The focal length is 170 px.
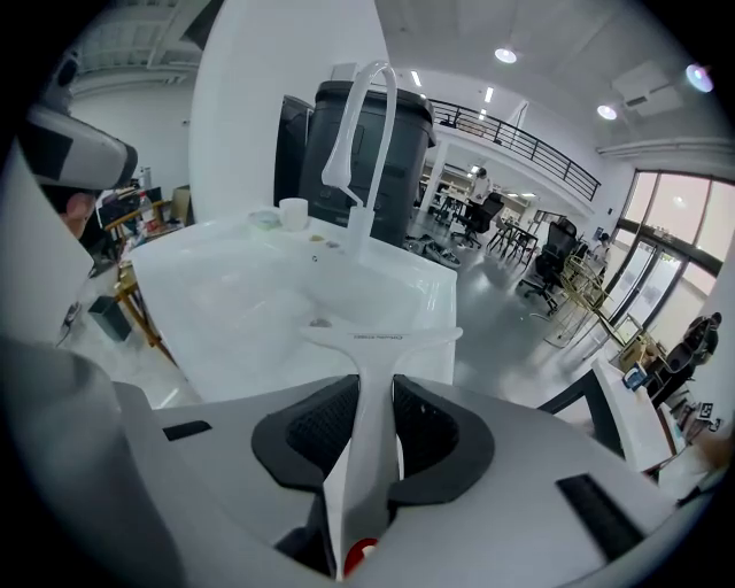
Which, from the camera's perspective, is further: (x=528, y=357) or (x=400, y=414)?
(x=528, y=357)

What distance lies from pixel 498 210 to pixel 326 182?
341.8 centimetres

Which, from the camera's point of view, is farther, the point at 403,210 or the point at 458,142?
the point at 458,142

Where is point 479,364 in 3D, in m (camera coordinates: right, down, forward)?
(0.651, 0.447, 0.937)

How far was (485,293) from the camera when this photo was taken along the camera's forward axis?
5.245 ft

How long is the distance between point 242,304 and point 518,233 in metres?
4.410

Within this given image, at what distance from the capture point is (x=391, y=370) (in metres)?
0.112

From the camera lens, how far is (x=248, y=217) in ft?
1.487

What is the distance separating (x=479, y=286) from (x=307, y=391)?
1992 mm

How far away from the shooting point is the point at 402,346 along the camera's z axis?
5.00 inches

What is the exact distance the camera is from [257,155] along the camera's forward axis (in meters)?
0.405

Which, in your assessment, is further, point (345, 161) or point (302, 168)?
point (302, 168)

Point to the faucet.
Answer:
(365,110)

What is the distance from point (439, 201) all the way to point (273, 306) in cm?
512.9

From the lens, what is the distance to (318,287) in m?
0.443

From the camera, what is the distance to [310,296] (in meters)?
0.451

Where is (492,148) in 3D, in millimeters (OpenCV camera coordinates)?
(3157, -3876, 3308)

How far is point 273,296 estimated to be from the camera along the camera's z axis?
0.417m
